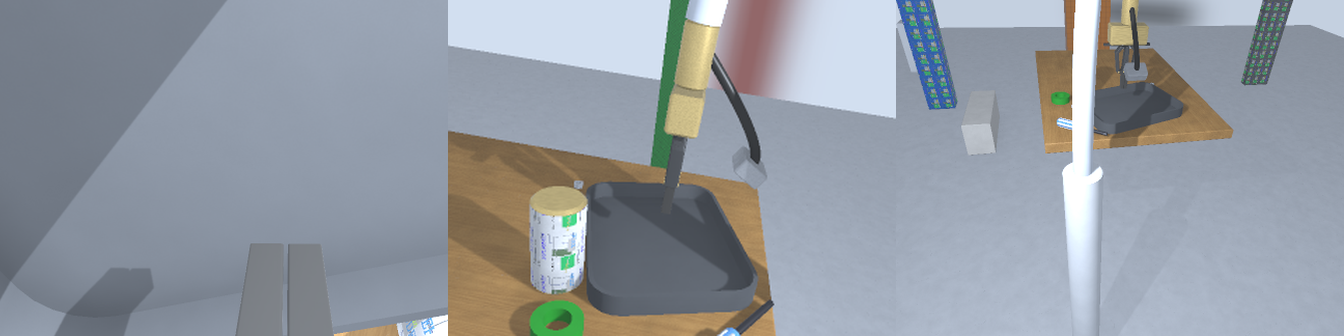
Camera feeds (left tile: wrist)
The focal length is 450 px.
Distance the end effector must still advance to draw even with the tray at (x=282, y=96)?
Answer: 7.0 centimeters in the pointing direction.
